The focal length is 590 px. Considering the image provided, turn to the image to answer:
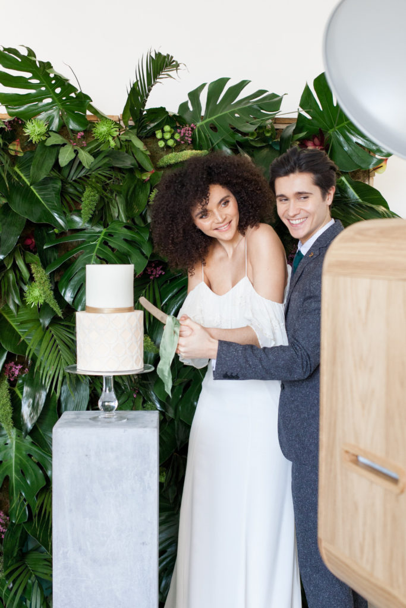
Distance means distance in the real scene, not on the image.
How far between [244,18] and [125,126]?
3.24 ft

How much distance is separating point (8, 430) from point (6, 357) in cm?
30

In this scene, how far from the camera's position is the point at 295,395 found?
1.77m

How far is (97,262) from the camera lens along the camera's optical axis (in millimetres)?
2355

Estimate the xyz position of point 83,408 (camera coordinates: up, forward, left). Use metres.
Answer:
(-0.42, 2.41, 0.49)

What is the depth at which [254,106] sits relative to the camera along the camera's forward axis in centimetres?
241

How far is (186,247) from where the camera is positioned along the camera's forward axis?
2076mm

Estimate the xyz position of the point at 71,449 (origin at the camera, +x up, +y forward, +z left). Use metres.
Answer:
(-0.35, 1.43, 0.32)

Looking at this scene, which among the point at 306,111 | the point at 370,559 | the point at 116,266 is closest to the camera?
the point at 370,559

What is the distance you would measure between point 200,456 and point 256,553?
34 cm

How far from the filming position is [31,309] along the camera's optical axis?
2.44 m

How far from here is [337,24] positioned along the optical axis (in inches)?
39.9

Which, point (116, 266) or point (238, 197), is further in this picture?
point (238, 197)

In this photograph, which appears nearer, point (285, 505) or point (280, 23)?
point (285, 505)

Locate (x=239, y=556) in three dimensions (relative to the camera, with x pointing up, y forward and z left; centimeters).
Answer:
(-80, 187, -11)

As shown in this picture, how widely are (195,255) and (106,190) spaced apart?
63 cm

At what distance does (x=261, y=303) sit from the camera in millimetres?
1891

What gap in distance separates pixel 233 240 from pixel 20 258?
95 cm

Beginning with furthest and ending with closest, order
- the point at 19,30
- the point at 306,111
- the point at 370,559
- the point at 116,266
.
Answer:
the point at 19,30
the point at 306,111
the point at 116,266
the point at 370,559

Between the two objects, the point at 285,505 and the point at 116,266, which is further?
the point at 285,505

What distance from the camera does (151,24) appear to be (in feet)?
9.64

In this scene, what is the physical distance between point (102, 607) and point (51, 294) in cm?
128

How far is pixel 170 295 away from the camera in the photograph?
2.49 meters
